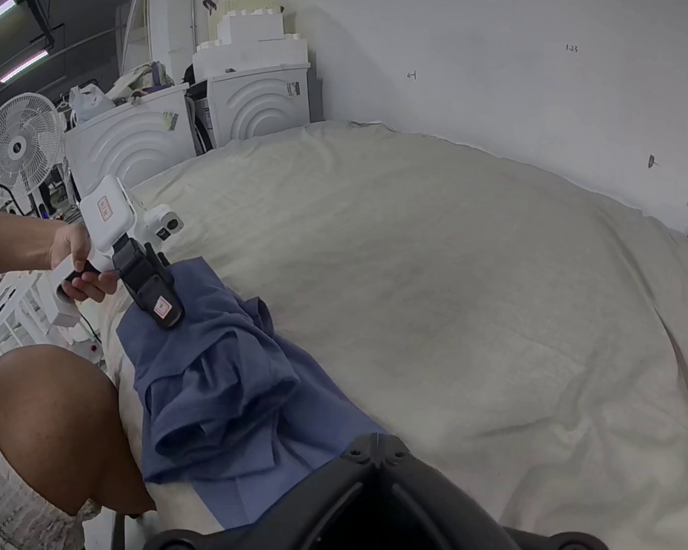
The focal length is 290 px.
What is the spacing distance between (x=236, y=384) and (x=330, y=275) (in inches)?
7.54

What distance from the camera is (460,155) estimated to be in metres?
0.786

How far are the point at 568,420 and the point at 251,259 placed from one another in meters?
0.425

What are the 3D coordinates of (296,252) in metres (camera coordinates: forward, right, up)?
(0.405, -0.068, 0.032)

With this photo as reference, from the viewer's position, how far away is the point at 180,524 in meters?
0.149

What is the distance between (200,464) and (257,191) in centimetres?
54.8

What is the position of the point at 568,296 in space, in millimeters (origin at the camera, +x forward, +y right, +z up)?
(289, 280, -20)

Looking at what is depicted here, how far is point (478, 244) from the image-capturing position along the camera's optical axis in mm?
388

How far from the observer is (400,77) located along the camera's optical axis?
109.1cm

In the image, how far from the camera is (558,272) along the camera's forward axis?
1.067 ft

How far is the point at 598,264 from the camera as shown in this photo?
333 millimetres

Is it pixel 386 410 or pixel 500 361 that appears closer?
pixel 386 410

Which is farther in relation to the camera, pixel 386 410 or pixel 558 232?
pixel 558 232

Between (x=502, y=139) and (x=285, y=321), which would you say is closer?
(x=285, y=321)

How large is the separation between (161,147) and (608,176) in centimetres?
168.7

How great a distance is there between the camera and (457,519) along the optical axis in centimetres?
4.7

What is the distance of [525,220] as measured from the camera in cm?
44.0

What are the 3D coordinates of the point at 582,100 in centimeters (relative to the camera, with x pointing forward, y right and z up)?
(59.9, 72.4, 59.7)

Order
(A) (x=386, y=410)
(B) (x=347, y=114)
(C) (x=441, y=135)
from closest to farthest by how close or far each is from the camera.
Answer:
1. (A) (x=386, y=410)
2. (C) (x=441, y=135)
3. (B) (x=347, y=114)

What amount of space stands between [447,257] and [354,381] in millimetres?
214

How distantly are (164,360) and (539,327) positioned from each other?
38.4 centimetres

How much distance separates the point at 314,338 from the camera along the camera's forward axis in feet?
0.931

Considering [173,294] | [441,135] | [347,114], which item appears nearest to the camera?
[173,294]
